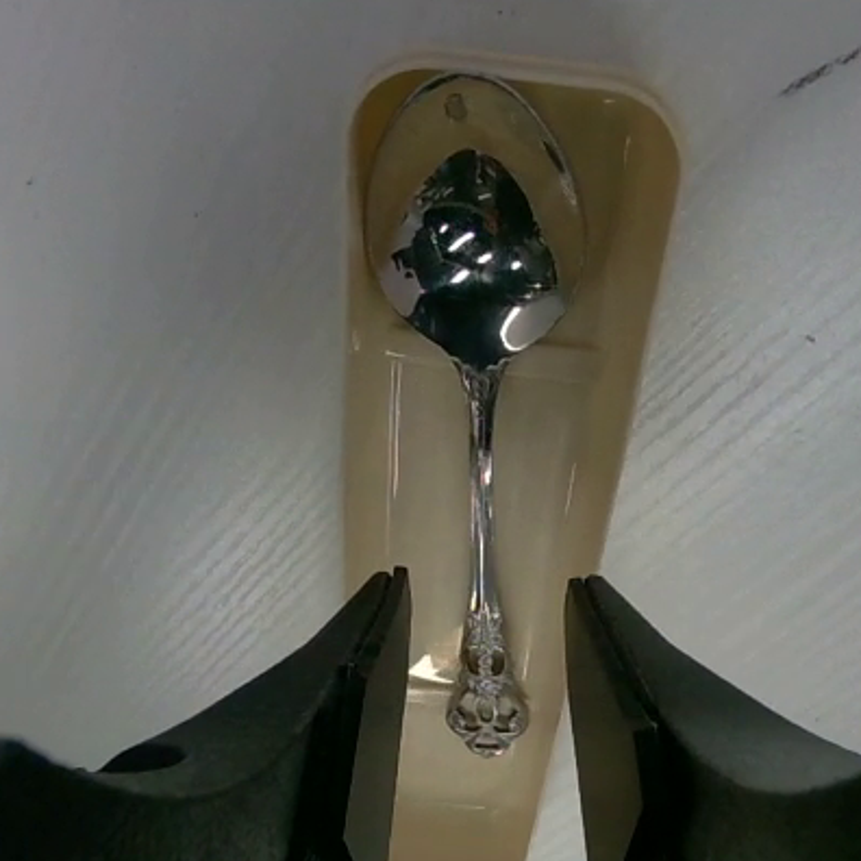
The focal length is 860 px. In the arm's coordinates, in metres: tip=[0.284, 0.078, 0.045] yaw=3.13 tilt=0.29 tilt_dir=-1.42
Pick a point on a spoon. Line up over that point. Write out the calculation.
Spoon: at (466, 261)
Going straight down, the gripper lands at: (494, 496)
Offset right in the image: about -0.004 m
Offset up in the image: about 0.054 m
Image right, in the arm's axes = (cos(yaw), sin(yaw)) = (cos(3.13), sin(3.13)) = (-1.000, 0.012)
Image up, in the arm's axes = (-sin(yaw), cos(yaw)) = (-0.012, -1.000)
Move = offset right * image right + offset up * image up = -0.004 * (-1.000, 0.012) + 0.054 * (-0.012, -1.000) = (0.003, -0.054) m
Target = tip + move = (0.284, 0.078) + (0.003, -0.054) = (0.287, 0.024) m
Length of the move = sqrt(0.003^2 + (-0.054)^2) = 0.054 m
Already lined up (within 0.02 m)? 0.054 >= 0.02, so no
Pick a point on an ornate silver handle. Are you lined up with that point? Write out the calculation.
Ornate silver handle: at (490, 712)
Going straight down, the gripper lands at: (494, 496)
Offset right in the image: about 0.000 m
Offset up in the image: about -0.066 m
Image right, in the arm's axes = (cos(yaw), sin(yaw)) = (cos(3.13), sin(3.13)) = (-1.000, 0.012)
Image up, in the arm's axes = (-sin(yaw), cos(yaw)) = (-0.012, -1.000)
Move = offset right * image right + offset up * image up = 0.000 * (-1.000, 0.012) + (-0.066) * (-0.012, -1.000) = (0.001, 0.066) m
Target = tip + move = (0.284, 0.078) + (0.001, 0.066) = (0.285, 0.144) m
Length of the move = sqrt(0.001^2 + 0.066^2) = 0.066 m
Lined up (within 0.02 m)? 0.066 >= 0.02, so no
